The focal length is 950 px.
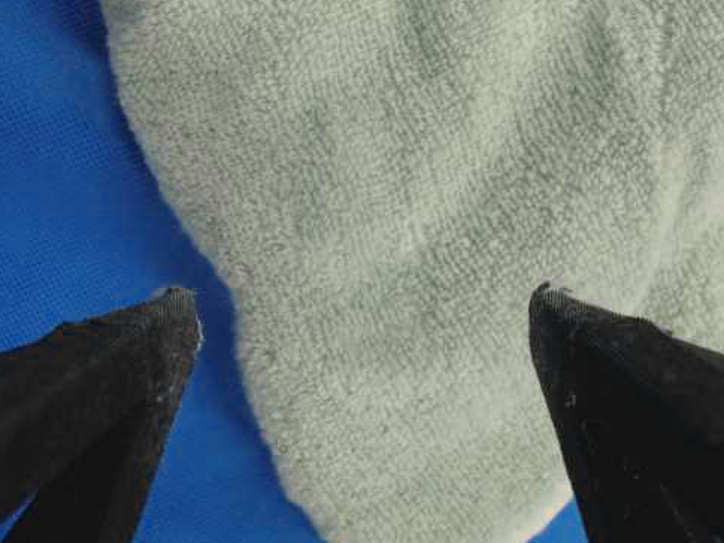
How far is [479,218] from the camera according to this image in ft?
0.711

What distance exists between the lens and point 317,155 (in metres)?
0.207

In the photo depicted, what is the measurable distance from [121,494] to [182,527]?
117mm

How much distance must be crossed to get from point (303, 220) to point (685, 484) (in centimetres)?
12.3

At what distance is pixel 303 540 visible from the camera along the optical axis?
0.248 m

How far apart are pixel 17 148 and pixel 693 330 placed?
6.67 inches

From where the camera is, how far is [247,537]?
246 millimetres

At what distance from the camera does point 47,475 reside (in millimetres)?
106

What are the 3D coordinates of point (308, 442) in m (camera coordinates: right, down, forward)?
(-0.013, 0.041, 0.225)

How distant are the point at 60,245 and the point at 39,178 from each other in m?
0.016

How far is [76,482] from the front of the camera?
0.133 meters

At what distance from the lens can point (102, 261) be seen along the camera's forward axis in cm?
21.6

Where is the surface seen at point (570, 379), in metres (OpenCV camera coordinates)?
(0.031, 0.016, 0.141)

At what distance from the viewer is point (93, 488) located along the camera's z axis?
0.436 feet

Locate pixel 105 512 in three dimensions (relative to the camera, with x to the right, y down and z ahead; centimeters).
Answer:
(-3.5, 3.3, 13.0)

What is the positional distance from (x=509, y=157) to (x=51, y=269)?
4.22 inches

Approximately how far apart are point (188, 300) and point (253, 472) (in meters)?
0.095

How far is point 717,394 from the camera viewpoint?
0.107 metres
